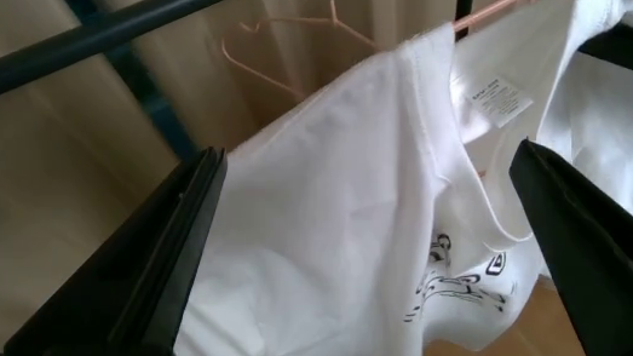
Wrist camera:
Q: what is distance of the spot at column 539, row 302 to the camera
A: The camera is 122.1 centimetres from the spot at column 539, row 302.
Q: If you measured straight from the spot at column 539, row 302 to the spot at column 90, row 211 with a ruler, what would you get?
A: That's roughly 127.3 centimetres.
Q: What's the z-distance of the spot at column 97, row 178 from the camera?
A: 67.4 centimetres, roughly.
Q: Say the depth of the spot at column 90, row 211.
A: The spot at column 90, row 211 sits about 69.4 centimetres away.
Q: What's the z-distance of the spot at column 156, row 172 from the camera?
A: 71.7 centimetres or so.
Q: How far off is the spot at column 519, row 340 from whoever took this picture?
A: That's 117.3 centimetres.
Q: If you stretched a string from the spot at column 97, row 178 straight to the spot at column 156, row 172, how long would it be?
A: About 9.2 centimetres.
